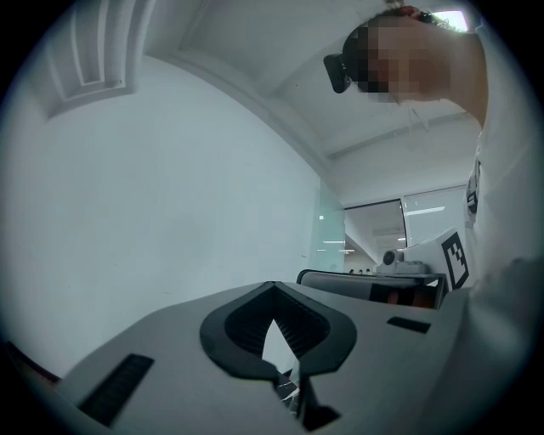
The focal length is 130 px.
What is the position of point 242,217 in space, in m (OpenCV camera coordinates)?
(-0.191, -0.007, 0.824)

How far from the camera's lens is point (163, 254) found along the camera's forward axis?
50.6 cm

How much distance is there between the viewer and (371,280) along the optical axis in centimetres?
7.9

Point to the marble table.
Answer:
(287,388)

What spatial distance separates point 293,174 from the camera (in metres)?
1.25

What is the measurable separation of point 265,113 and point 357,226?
3075 millimetres

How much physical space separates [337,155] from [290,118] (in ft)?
3.95

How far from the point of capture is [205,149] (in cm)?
69.8

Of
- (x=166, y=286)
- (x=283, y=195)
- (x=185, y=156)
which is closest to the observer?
(x=166, y=286)

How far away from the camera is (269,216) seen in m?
0.98

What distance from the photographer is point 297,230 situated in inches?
45.67

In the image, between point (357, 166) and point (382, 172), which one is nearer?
point (382, 172)

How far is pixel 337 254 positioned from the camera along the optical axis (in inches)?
60.54

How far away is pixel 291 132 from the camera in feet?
5.28

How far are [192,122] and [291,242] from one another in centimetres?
117.0

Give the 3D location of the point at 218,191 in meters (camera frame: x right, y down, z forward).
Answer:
(-0.326, -0.161, 0.733)

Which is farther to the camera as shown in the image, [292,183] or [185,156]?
[292,183]

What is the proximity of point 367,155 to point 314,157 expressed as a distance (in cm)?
93.7
